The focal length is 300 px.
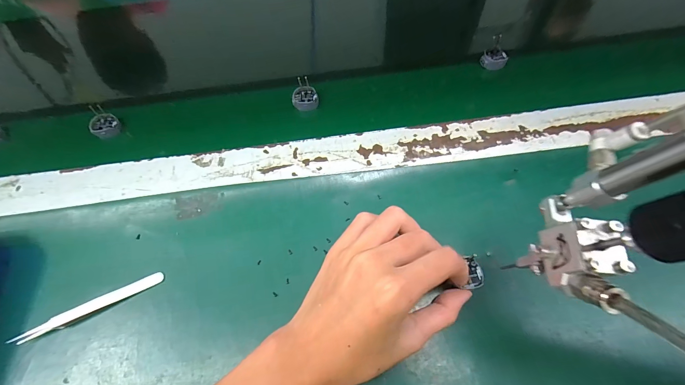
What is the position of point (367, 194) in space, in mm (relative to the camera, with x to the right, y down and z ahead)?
(23, 2, 284)

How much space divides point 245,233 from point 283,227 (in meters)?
0.034

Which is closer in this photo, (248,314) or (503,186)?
(248,314)

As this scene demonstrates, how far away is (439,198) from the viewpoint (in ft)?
0.924

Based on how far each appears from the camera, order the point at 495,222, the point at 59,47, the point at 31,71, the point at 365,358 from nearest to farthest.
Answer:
the point at 365,358 < the point at 495,222 < the point at 59,47 < the point at 31,71

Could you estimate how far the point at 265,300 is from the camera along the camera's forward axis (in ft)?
0.808

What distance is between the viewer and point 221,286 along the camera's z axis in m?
0.253

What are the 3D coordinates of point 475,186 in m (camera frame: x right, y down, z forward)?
(0.124, -0.006, 0.285)

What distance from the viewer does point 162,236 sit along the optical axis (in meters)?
0.274

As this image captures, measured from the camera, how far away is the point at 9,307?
0.854ft

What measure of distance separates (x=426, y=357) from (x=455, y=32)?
2.313ft

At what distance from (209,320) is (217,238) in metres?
0.066

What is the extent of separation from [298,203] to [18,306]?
25.3cm

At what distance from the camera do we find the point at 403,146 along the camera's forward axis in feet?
1.003

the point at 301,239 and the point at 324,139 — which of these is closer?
the point at 301,239

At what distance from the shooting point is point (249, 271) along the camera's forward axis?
10.11 inches

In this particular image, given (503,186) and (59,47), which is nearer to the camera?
(503,186)

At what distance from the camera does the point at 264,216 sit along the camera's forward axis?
0.901 feet

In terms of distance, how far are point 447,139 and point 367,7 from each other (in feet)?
2.236

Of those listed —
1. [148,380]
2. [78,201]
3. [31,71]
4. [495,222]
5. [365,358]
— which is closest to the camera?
[365,358]

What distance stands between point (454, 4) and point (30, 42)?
109.9 centimetres

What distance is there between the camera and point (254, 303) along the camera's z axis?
0.807 ft

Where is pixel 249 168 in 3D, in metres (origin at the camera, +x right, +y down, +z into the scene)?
(-0.093, -0.024, 0.306)
